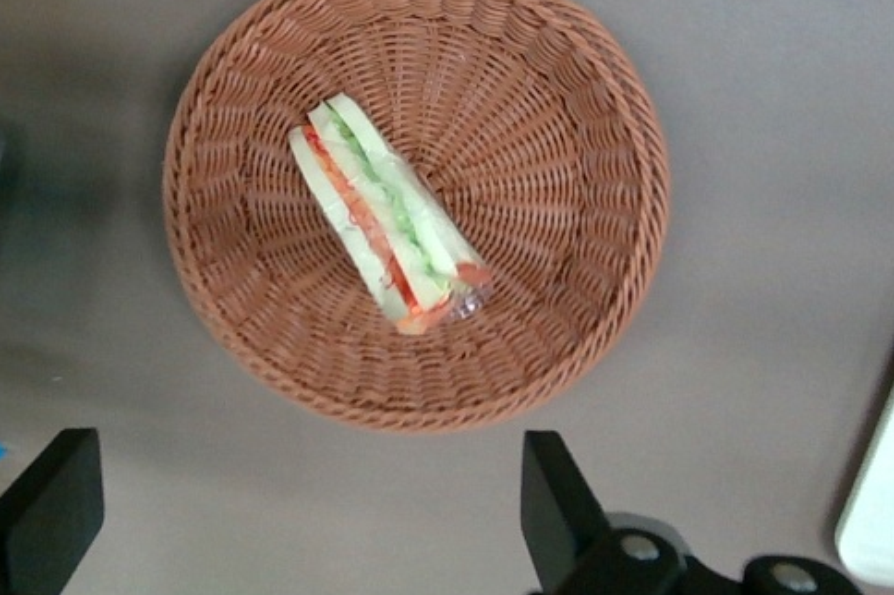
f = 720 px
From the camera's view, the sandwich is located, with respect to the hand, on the right.
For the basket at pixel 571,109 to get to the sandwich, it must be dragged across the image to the left.
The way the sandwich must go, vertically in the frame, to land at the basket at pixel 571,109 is up.
